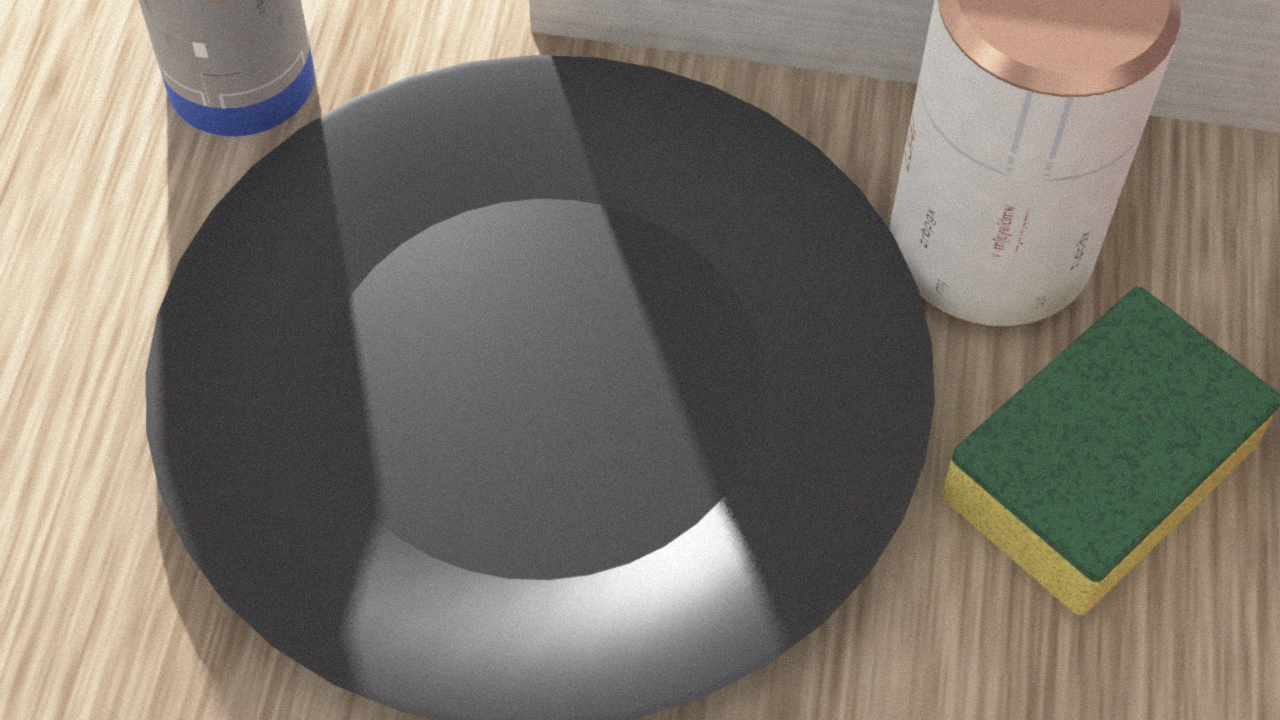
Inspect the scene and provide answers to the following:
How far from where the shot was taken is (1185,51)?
0.64 metres

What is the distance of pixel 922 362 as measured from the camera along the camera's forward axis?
59.9 cm

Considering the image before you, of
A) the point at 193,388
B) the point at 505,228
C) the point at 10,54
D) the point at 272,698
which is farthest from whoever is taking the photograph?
the point at 10,54

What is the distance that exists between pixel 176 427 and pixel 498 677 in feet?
0.41

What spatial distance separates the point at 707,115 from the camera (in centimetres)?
64.9

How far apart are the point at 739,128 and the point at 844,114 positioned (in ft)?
0.14

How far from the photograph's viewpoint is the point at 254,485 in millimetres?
580

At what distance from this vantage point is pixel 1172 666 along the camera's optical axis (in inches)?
22.24

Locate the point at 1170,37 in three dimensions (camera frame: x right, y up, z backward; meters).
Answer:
(0.142, 0.086, -0.531)

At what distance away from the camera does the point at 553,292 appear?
2.051ft

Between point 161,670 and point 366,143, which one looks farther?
point 366,143

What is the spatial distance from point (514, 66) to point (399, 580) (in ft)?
0.61

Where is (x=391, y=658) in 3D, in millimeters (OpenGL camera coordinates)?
(-69, -83, -549)

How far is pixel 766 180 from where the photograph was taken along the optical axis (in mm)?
638

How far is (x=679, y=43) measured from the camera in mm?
679

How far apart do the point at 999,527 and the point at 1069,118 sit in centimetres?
12.2

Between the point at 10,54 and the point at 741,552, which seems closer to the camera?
the point at 741,552
